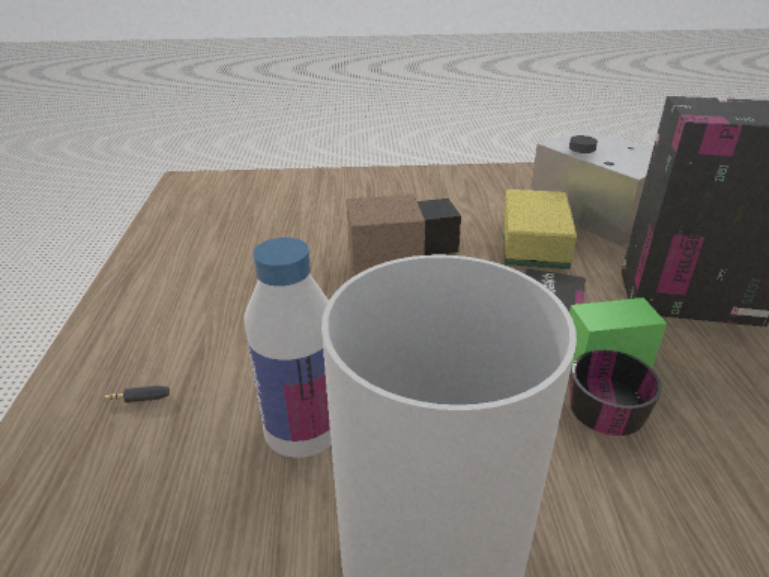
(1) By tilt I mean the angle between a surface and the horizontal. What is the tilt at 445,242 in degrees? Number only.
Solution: 90
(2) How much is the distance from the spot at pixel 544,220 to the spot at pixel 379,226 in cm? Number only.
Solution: 17
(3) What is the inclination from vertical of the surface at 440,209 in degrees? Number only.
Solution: 89
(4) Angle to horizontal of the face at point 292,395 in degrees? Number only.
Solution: 90
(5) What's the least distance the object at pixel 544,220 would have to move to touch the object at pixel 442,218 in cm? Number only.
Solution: 4
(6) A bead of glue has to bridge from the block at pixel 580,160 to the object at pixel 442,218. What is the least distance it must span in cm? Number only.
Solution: 12
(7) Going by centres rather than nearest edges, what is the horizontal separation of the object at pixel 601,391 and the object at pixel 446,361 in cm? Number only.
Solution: 17
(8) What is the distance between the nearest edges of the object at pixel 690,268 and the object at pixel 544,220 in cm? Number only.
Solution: 5
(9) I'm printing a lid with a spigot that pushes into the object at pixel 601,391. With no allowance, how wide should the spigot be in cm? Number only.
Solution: 5
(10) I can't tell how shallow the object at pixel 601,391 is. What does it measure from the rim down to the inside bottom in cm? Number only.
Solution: 2
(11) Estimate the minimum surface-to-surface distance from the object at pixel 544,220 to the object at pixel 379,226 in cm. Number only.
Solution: 8
